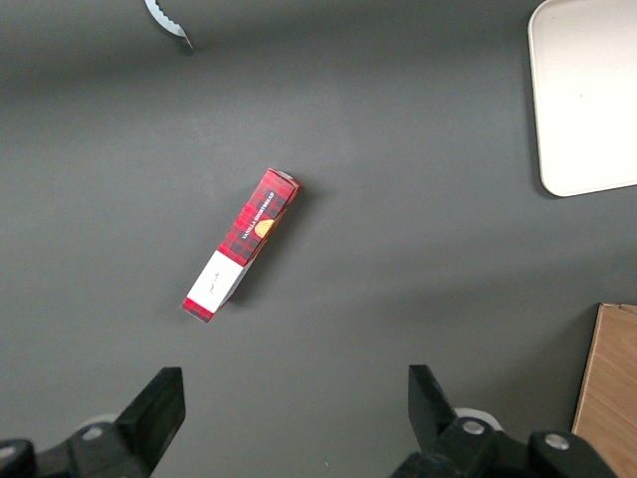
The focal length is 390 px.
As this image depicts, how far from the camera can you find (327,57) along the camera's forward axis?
0.51m

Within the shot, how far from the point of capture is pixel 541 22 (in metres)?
0.50

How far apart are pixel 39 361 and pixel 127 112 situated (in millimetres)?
401

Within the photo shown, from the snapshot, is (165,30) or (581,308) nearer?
(165,30)

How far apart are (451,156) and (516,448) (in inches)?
18.77

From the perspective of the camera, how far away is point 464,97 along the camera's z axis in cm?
51.3

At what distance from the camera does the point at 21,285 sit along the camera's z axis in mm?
565

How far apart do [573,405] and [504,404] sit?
4.01 inches

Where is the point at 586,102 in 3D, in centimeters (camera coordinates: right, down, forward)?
(35.5, -19.0, 51.2)

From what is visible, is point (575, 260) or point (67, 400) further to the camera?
point (67, 400)

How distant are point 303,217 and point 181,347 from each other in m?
0.27

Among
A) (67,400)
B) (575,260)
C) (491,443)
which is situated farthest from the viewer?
(67,400)

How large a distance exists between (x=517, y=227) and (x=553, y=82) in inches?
7.75

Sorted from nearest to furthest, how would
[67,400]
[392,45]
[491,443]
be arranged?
[491,443]
[392,45]
[67,400]

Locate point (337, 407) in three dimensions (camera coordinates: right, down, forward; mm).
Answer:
(26, 252, 593)

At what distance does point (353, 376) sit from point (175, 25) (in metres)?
0.55

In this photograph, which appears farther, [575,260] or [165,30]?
[575,260]

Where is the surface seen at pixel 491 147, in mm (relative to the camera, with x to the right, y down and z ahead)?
(231, -131, 523)

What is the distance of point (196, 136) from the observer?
1.729 ft

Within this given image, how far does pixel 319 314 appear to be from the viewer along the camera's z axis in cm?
56.6

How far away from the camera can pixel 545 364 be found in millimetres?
573

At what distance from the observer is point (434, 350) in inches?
22.64

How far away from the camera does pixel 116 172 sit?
53.7 centimetres
